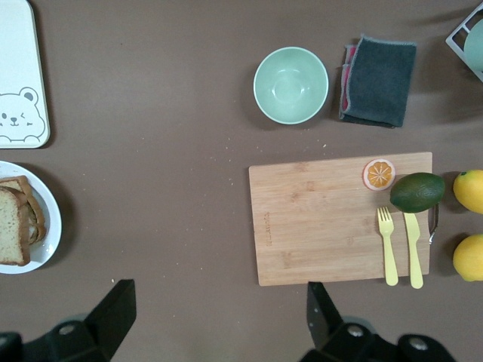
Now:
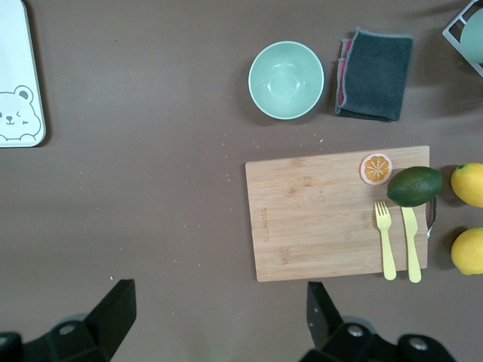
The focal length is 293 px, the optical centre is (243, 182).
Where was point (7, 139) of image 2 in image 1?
[11, 140]
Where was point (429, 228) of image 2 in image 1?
[431, 234]
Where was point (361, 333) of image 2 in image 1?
on the gripper
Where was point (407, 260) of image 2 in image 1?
[409, 266]
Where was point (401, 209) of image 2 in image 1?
[404, 215]
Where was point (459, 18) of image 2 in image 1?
[462, 26]
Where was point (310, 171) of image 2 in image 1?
[313, 176]
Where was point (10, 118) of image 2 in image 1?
[14, 120]
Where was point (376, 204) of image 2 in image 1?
[379, 210]
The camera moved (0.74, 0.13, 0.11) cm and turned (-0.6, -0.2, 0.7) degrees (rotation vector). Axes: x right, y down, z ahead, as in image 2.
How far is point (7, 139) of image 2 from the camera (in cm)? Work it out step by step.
Same point in image 1: (11, 140)
Lens distortion: small
Without the rotation = (11, 140) rotated by (0.6, 0.2, -0.7) degrees = (12, 140)
Disparity in x = 12 - 7 = 5 px, too small to triangulate
Estimated depth ≈ 55.0 cm
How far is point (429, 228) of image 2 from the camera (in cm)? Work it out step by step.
Same point in image 1: (431, 234)
Lens distortion: small
Without the rotation = (431, 234) rotated by (0.6, 0.2, -0.7) degrees = (433, 229)
Disparity in x = 433 - 429 = 4 px, too small to triangulate
Estimated depth ≈ 54.7 cm
